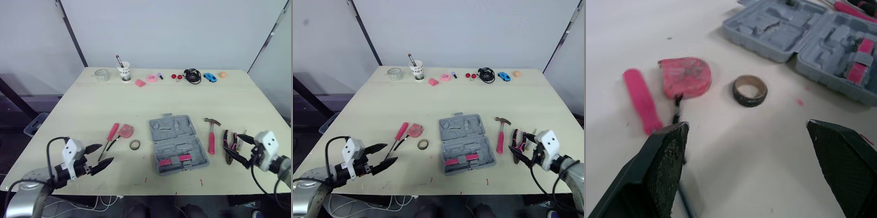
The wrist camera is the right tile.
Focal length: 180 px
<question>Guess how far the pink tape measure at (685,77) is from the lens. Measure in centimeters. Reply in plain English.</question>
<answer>Seen from the camera, the pink tape measure at (685,77) lies at a depth of 20.3 cm.</answer>
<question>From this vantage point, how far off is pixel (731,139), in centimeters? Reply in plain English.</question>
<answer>Pixel (731,139) appears at a camera distance of 17.0 cm.</answer>
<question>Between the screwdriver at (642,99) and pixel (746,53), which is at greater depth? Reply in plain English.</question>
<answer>Of the screwdriver at (642,99) and pixel (746,53), the one sitting further away is pixel (746,53).</answer>
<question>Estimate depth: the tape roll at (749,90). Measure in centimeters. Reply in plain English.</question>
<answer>The distance from the camera to the tape roll at (749,90) is 21.2 cm.</answer>
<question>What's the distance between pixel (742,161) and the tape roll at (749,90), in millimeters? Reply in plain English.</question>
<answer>In the real scene, pixel (742,161) and the tape roll at (749,90) are separated by 88 mm, point to point.</answer>
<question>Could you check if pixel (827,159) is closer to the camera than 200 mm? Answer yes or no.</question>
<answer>Yes.</answer>
